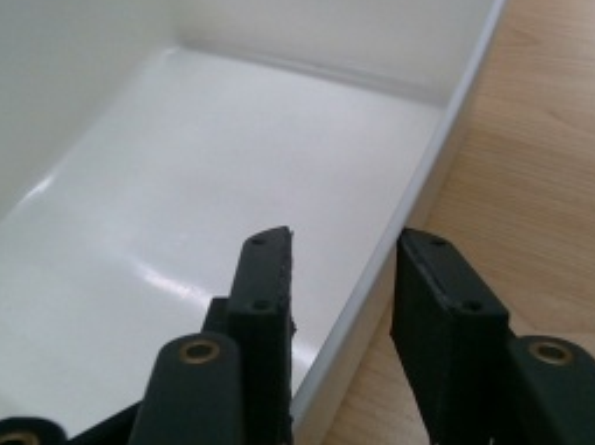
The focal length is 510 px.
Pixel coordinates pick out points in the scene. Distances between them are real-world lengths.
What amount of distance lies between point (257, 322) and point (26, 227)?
20.3 centimetres

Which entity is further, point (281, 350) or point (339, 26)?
point (339, 26)

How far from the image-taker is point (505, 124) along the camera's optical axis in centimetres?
23.6

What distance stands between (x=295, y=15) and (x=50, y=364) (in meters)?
0.197

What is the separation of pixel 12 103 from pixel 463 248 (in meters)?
0.211

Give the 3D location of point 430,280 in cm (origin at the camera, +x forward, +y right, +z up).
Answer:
(8.2, 2.2, -1.0)

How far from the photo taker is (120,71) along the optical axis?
28.2 cm

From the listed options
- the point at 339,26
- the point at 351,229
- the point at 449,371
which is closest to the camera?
the point at 449,371

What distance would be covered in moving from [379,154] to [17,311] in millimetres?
171

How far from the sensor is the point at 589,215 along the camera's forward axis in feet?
0.661

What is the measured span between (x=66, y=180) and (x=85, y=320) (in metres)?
0.082

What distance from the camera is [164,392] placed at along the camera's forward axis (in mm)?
61

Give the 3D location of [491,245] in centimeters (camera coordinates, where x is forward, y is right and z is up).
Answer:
(20.0, 7.7, -0.9)

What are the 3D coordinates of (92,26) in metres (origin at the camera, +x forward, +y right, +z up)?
(0.262, -0.105, 0.100)

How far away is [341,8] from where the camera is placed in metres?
0.247

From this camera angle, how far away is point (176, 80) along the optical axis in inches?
11.27

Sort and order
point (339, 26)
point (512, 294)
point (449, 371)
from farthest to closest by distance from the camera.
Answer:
point (339, 26) > point (512, 294) > point (449, 371)

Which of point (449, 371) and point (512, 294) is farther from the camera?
point (512, 294)

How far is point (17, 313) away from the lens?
21.0 cm

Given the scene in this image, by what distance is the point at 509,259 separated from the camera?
0.195m

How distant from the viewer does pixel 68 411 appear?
0.183 m

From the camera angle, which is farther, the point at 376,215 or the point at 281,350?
the point at 376,215

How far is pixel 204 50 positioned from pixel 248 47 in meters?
0.029
